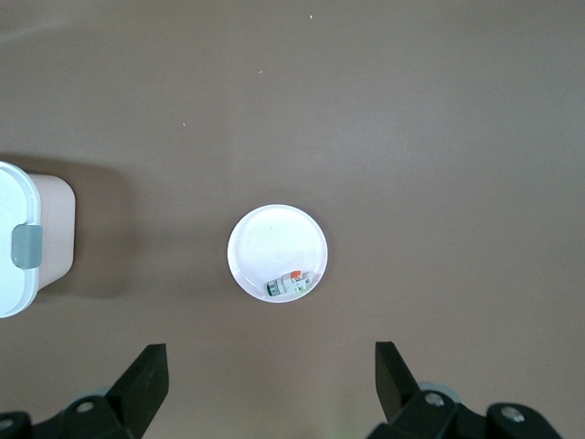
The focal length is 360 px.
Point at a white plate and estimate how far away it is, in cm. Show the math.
Location: (277, 240)
Edge pixels: (228, 253), (326, 253)
Size in pixels = 326 − 228 = 98 px
Actual size ≈ 18.3 cm
Distance from the camera = focal length × actual size ÷ size in pixels = 360 × 18.3 ÷ 98 = 67.2 cm
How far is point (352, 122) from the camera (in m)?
0.64
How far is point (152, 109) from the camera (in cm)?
64.1
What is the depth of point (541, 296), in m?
0.68
